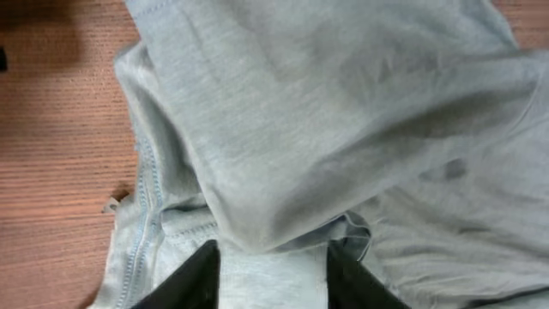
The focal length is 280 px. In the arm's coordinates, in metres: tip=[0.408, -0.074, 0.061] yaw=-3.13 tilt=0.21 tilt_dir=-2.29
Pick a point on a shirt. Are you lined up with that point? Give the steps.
Shirt: pixel (343, 103)
Where the gripper would land: (257, 183)
Gap right in the image ≈ 0.046 m
Gap up in the image ≈ 0.042 m
Image right, in the arm's axes = (cos(yaw), sin(yaw)) = (cos(-3.13), sin(-3.13)) = (-1.000, -0.012)
Image up, in the arm's axes = (-sin(yaw), cos(yaw)) = (0.012, -1.000)
Move = gap right × image right + gap up × image up = 0.046 × (-1.000, -0.012) + 0.042 × (0.012, -1.000) = (-0.045, -0.043) m
New position = tip + move = (0.408, -0.074) + (-0.045, -0.043) = (0.363, -0.117) m
Distance to move = √((-0.045)² + (-0.043)²) = 0.062 m
Lined up (within 0.02 m)? 0.062 ≥ 0.02, so no
